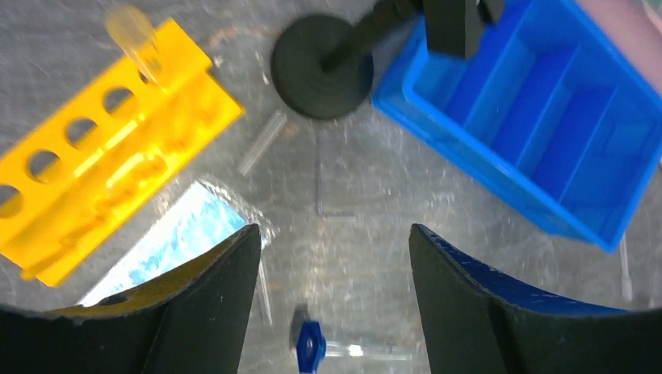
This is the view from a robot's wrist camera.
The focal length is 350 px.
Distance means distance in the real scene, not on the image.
line length the spot at pixel (119,214) to the spot at pixel (409,89) - 11.2 inches
real distance the spot at pixel (296,159) to the spot at pixel (300,16) - 5.8 inches
the spot at pixel (356,212) distance from lens - 15.7 inches
the spot at pixel (173,219) to the spot at pixel (356,212) dist - 7.5 inches
proximity winner the spot at pixel (119,214) vs the spot at pixel (538,177) - the spot at pixel (119,214)
depth of the spot at pixel (300,16) - 14.2 inches
more remote of the spot at pixel (409,89) and the spot at pixel (296,159) - the spot at pixel (296,159)
